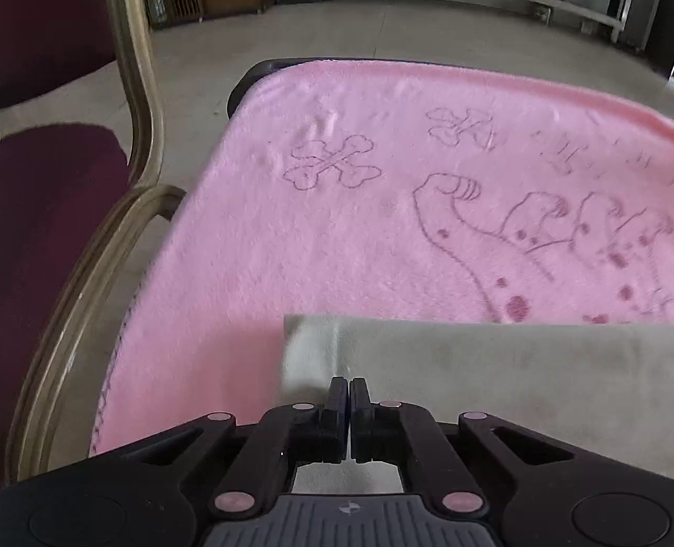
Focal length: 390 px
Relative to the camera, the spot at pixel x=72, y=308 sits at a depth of nineteen centimetres.
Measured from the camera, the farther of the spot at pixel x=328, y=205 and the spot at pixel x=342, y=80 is the spot at pixel x=342, y=80.
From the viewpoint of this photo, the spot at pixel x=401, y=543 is five centimetres away.
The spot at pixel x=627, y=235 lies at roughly twenty-three centimetres from the camera.
